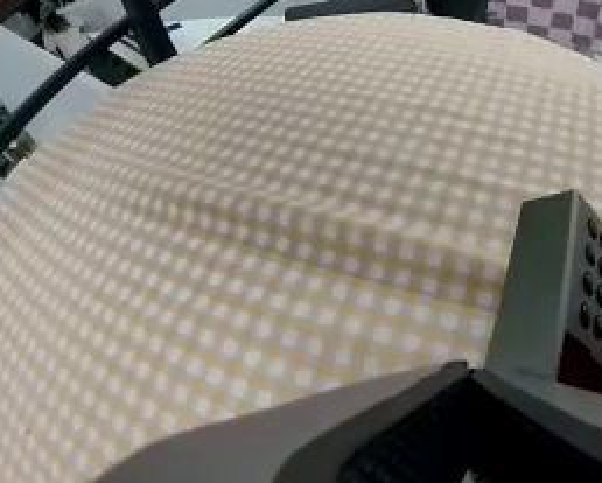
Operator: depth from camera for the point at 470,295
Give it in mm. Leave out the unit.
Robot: 220
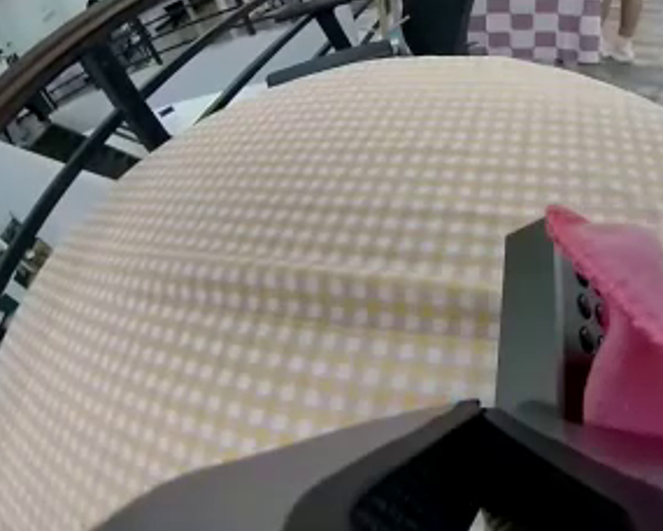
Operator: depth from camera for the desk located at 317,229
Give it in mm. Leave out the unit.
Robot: 324
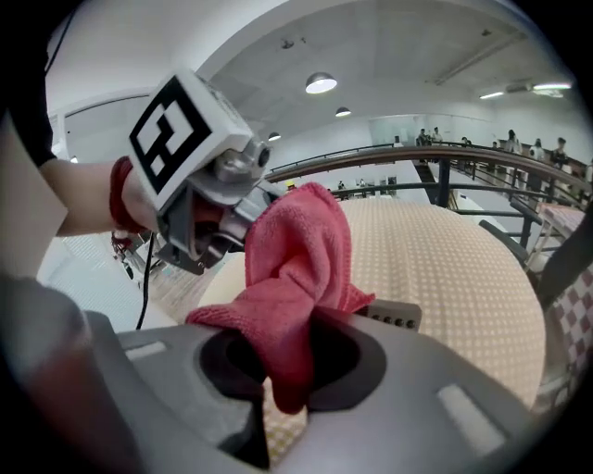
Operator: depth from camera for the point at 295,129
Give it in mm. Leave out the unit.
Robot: 5955
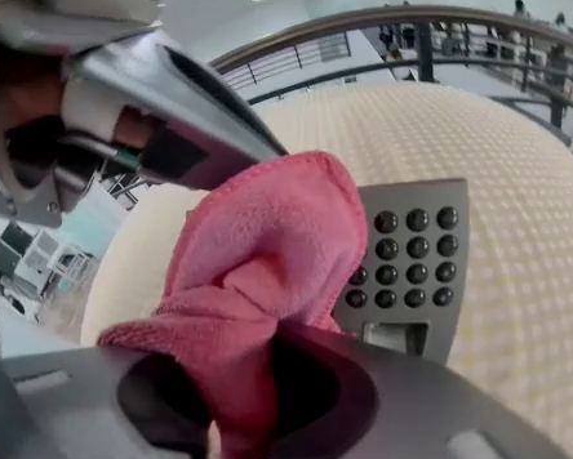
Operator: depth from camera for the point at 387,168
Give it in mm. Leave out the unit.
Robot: 248
